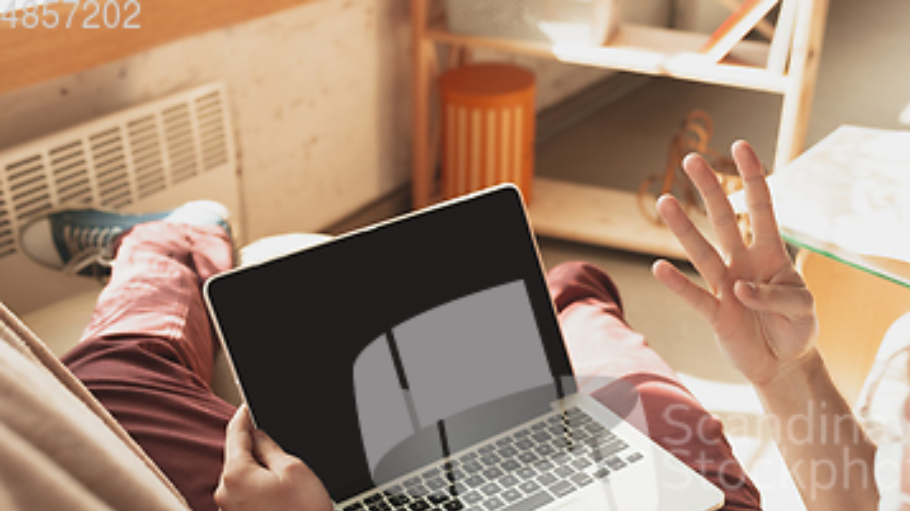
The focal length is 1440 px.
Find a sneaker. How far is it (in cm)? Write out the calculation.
Position in the image: (100, 235)
Edge pixels: (21, 247), (227, 209)
Size in the image = √((227 − 21)² + (247 − 209)²) = 209 px
Physical size ≈ 25.8 cm
Distance from the camera = focal length × physical size / size in the image = 1440 × 25.8 / 209 = 177.8 cm
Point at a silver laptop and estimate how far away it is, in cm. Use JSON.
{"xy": [448, 415], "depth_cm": 130.1}
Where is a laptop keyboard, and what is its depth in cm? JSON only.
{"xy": [479, 491], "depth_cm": 127.4}
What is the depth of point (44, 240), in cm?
177.8
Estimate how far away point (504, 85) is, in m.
2.454
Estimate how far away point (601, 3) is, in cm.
227.3
